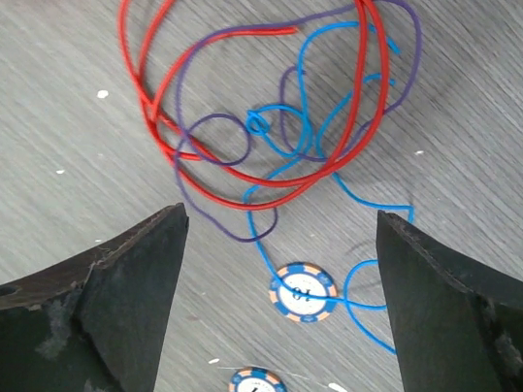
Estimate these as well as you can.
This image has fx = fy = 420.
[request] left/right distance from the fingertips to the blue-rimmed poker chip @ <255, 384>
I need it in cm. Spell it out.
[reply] Left: two centimetres.
